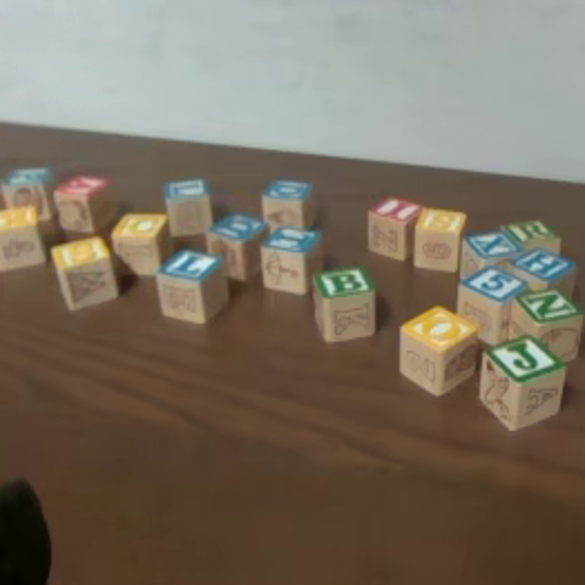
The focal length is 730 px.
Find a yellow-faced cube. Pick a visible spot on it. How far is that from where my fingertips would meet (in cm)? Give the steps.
Where the fingertips would meet: pixel (392, 532), depth ≈ 9.5 cm
Yellow-faced cube: pixel (438, 347), depth ≈ 36.4 cm
Ahead = object depth − fingertip depth = 36.4 − 9.5 = 26.9 cm
Right of the fingertips ≈ 2.2 cm
Down from the fingertips ≈ 0.6 cm
Distance = √(ahead² + right² + down²) = √(26.9² + 2.2² + 0.6²) = 27.0 cm
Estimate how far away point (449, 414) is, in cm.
36.6
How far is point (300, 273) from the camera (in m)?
0.450
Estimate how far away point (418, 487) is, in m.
0.323
